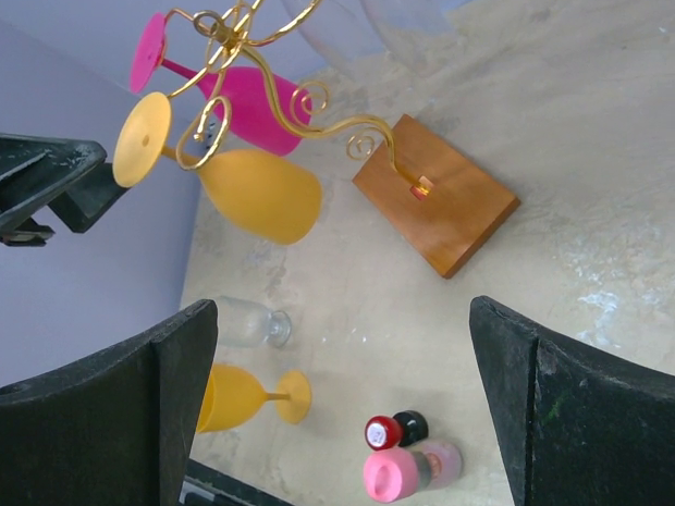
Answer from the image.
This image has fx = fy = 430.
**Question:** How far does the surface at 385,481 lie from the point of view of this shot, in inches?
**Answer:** about 14.2 in

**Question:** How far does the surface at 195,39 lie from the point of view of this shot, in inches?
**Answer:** about 29.4 in

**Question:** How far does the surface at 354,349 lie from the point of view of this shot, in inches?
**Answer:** about 22.5 in

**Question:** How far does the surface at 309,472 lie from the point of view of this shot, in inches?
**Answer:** about 22.4 in

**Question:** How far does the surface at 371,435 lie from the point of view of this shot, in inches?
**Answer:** about 17.2 in

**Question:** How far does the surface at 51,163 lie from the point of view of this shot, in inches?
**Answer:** about 11.0 in

